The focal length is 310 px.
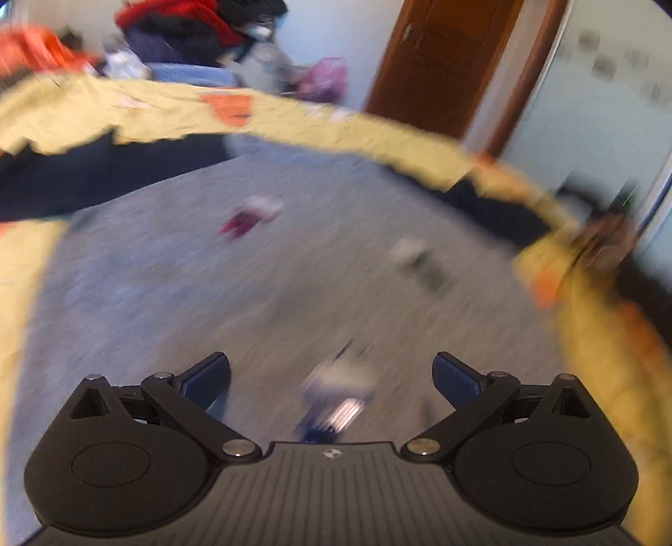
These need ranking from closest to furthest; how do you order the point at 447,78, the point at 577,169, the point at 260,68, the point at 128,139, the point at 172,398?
the point at 172,398 < the point at 128,139 < the point at 577,169 < the point at 260,68 < the point at 447,78

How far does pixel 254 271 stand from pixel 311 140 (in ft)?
0.931

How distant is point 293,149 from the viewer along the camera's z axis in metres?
0.377

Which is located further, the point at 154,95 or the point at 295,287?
the point at 154,95

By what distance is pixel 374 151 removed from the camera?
45.9cm

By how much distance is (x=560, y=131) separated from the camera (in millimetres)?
903

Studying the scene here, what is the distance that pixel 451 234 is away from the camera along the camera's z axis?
336mm

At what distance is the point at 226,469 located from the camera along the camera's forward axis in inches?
2.01

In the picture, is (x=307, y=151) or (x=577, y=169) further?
(x=577, y=169)

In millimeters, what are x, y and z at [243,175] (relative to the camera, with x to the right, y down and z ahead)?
(-88, -105, 297)

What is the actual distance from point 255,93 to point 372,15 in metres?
1.862

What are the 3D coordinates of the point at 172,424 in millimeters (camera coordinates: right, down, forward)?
(-41, 38, 68)

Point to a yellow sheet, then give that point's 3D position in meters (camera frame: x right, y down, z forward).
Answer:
(168, 114), at (-0.230, -0.234, 0.357)

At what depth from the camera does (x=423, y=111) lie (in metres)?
2.145

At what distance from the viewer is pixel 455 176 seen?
19.97 inches

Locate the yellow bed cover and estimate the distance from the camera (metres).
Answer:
(147, 114), 0.341 metres

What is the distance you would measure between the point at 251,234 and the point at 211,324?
0.292 ft

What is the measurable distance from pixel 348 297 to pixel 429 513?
0.179 metres

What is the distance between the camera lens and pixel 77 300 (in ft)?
0.467
